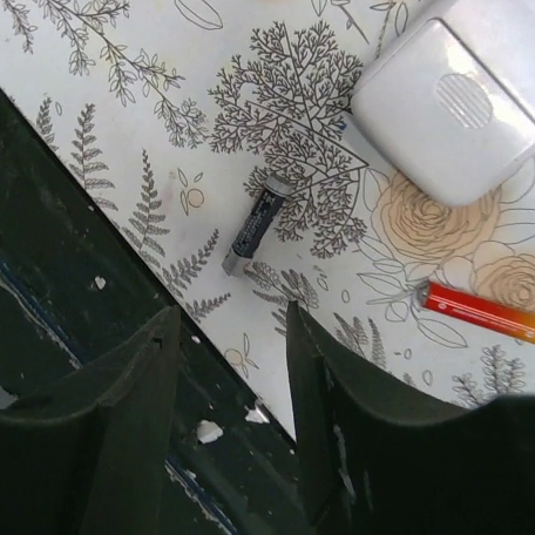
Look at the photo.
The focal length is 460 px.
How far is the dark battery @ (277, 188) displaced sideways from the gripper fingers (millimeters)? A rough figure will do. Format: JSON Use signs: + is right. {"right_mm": 16}
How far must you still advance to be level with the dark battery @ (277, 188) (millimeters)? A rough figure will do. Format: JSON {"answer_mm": 46}
